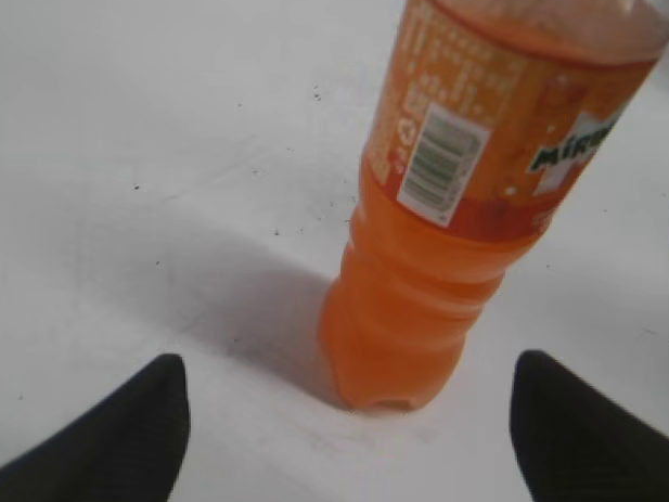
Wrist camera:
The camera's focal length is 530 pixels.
<question>Which is the far one, the point at x=630, y=170 or the point at x=77, y=136?</question>
<answer>The point at x=630, y=170.</answer>
<question>From where the camera stands, is the point at x=621, y=195 or the point at x=7, y=391 closer?</question>
<answer>Looks like the point at x=7, y=391.</answer>
<question>What depth would a depth sensor at the camera report for the point at x=86, y=183? A rough figure will do.</question>
<answer>About 258 mm.</answer>
<question>I wonder if the point at x=406, y=313 is further away from the camera than the point at x=115, y=11.</question>
<answer>No.</answer>
<question>I'm wondering how far the point at x=621, y=195 is from the point at x=86, y=183. A rough figure will do.</question>
<answer>~309 mm</answer>
